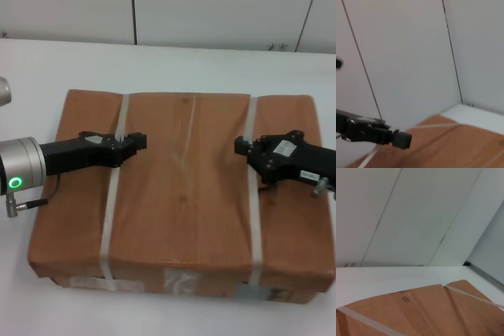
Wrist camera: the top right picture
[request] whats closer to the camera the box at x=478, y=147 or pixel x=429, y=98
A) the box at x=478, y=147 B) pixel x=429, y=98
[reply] A
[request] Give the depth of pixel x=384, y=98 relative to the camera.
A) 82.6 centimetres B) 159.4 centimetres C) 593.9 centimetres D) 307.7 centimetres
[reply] A
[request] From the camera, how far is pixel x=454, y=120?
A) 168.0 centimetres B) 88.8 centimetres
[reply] B
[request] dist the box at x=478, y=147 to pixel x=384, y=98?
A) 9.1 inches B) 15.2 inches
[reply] B
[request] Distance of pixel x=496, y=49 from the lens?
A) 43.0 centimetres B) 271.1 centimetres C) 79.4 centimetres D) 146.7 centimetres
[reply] C
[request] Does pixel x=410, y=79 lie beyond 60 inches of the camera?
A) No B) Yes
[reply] A
